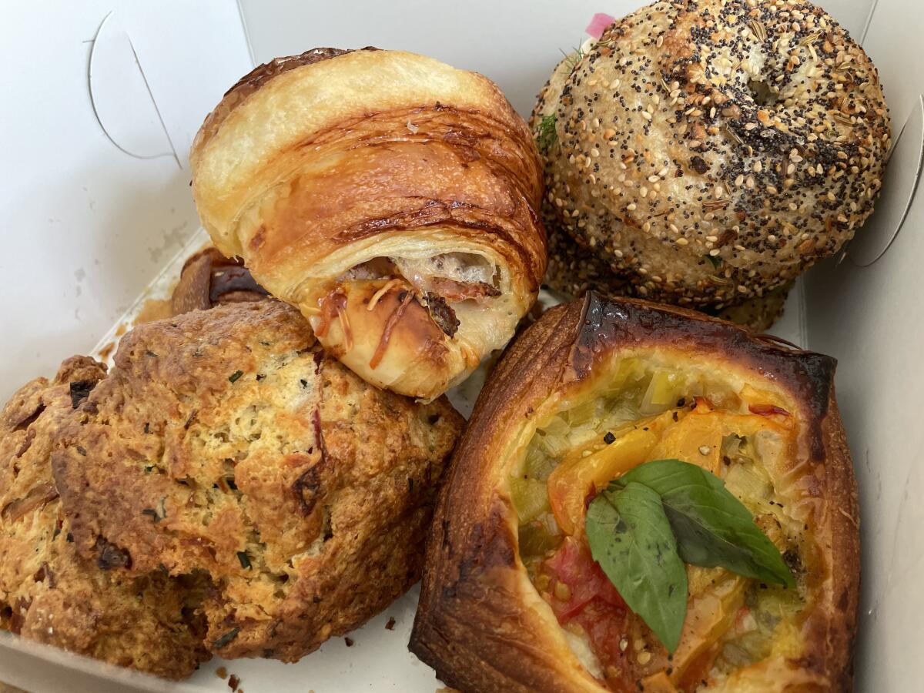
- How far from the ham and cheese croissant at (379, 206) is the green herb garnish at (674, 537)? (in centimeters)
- Roughly 10.6 centimeters.
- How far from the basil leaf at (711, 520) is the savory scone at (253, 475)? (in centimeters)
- Roughly 10.8 centimeters.
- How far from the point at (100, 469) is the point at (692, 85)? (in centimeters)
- Roughly 18.2 centimeters.
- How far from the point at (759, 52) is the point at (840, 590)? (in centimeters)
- Roughly 14.6 centimeters.
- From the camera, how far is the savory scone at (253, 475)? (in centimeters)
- Roughly 24.5 centimeters.
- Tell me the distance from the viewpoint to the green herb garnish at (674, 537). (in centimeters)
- Roughly 23.8 centimeters.
